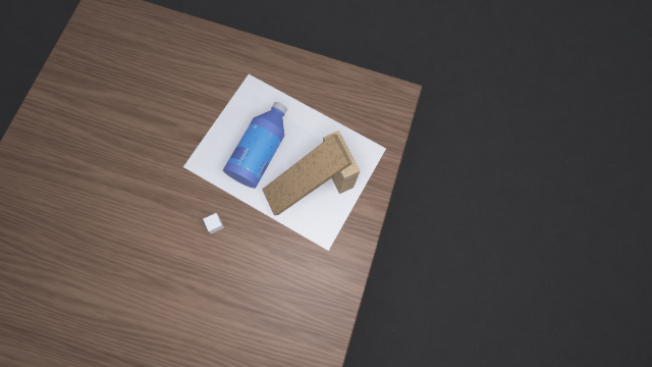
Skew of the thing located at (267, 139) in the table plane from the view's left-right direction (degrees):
64
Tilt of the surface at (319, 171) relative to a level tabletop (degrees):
42
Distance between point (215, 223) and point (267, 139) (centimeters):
18.3
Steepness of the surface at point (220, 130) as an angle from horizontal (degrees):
0
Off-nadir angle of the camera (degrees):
16
